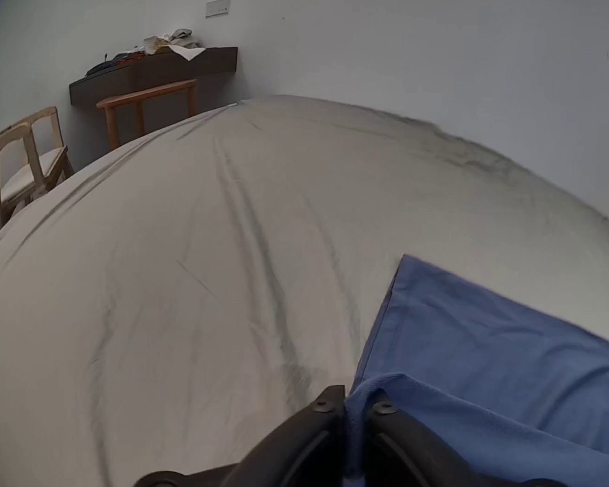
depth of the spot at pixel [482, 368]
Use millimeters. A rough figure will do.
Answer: 192
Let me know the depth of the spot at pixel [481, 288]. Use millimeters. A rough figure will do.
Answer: 275
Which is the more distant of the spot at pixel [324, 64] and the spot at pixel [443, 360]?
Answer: spot at pixel [324, 64]
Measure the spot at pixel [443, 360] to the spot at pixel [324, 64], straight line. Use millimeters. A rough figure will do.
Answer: 1231
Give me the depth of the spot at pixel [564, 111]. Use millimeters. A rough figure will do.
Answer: 590
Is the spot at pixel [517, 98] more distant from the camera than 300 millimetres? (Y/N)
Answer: Y.
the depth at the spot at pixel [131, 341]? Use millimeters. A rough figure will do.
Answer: 213
